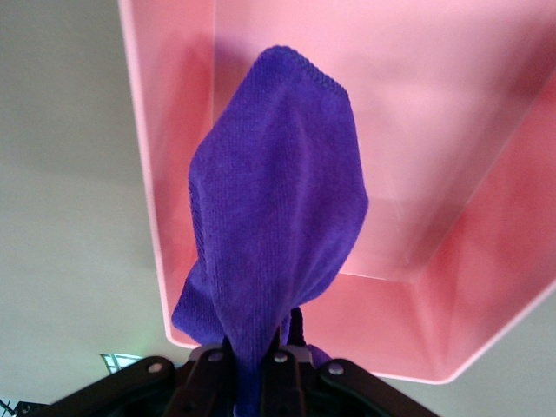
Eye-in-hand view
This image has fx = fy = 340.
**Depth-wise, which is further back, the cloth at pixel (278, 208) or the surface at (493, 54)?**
the surface at (493, 54)

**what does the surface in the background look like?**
it's a plain, smooth, pale grey-green surface.

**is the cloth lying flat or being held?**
it's bunched up at one end and held in the gripper.

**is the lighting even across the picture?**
no, there are soft shadows and some areas are brighter than others.

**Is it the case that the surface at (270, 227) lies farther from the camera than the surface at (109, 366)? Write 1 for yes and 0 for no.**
0

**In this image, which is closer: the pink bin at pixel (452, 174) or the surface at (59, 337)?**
the pink bin at pixel (452, 174)

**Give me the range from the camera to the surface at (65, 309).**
approx. 452 millimeters

